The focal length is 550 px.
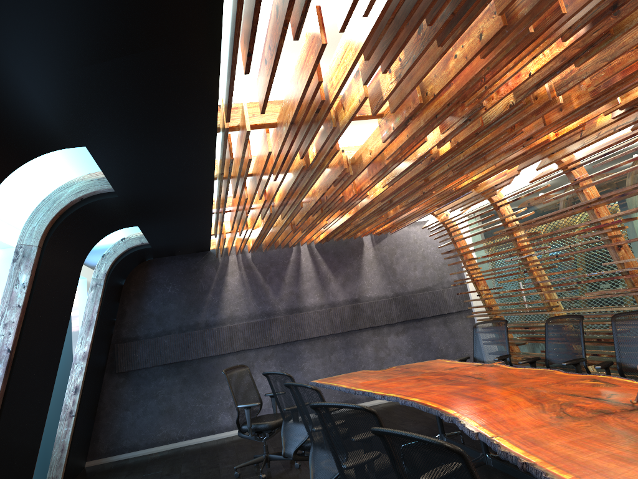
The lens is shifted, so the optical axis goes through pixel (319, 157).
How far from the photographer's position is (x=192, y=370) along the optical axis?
9186mm

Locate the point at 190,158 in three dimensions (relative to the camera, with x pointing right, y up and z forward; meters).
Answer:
(-1.01, -0.01, 4.30)

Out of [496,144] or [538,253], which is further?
[538,253]

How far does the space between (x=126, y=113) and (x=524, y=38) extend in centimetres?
230

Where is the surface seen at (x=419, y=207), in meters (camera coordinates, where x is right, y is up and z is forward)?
(1.48, -0.73, 8.05)

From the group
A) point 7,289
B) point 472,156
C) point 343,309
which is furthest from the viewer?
point 343,309

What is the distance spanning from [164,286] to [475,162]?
6118 millimetres

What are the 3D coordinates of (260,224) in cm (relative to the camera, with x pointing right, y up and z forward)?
(-80, -92, 749)

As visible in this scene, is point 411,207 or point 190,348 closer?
point 411,207

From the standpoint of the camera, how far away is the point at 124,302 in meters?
9.30

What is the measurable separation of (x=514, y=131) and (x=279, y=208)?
8.94ft

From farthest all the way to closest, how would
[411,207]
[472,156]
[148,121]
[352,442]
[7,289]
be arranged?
[411,207] > [472,156] > [7,289] > [148,121] > [352,442]

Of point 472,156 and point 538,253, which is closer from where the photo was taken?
point 472,156

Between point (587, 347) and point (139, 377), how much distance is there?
6.96m

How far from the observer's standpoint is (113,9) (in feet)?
7.40

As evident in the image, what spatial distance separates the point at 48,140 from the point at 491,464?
4583 mm

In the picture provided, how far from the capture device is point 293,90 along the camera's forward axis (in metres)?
3.33

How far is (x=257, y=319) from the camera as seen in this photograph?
9.63 m

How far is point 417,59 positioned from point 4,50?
1.98 meters

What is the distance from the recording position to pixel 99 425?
28.5 feet

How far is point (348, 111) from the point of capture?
3689 mm

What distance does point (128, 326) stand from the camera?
30.2 feet

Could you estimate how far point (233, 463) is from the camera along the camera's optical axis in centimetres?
723
